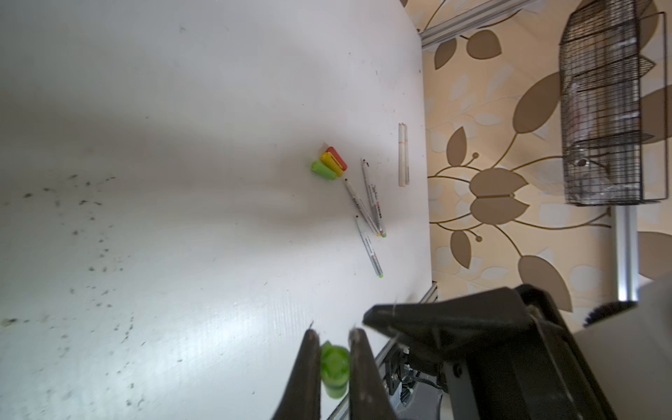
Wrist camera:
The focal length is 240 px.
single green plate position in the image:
Not visible.
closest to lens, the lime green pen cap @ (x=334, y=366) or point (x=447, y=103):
The lime green pen cap @ (x=334, y=366).
